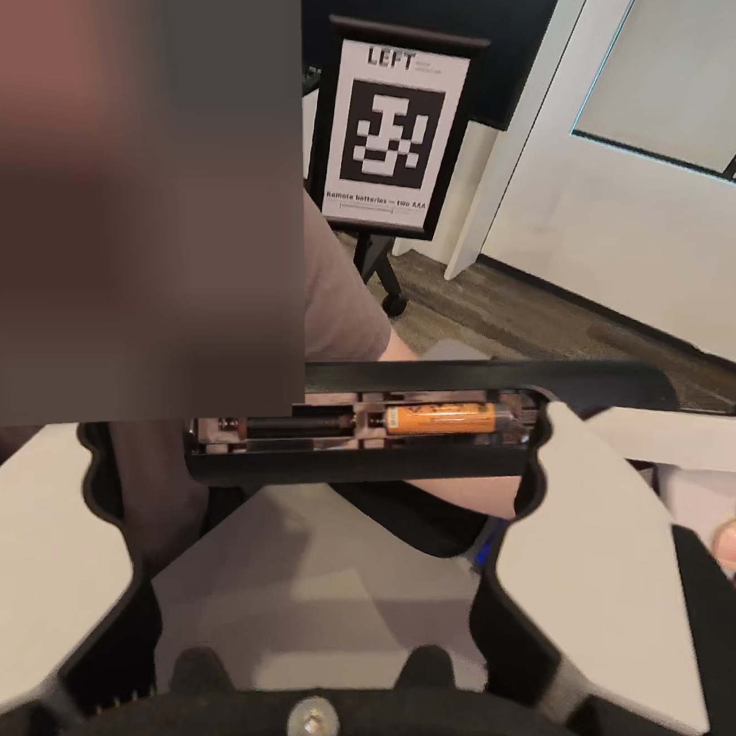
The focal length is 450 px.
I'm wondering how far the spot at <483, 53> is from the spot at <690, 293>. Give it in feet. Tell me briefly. Just about 7.5 ft.
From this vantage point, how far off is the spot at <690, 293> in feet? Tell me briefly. 8.3 ft from the camera.
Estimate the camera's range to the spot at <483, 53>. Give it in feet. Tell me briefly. Close to 2.5 ft.
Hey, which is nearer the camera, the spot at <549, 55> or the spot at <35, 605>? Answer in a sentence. The closer one is the spot at <35, 605>.
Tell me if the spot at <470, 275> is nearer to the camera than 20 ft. Yes
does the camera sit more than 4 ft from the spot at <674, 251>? Yes
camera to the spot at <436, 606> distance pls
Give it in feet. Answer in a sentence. That's 1.3 ft.
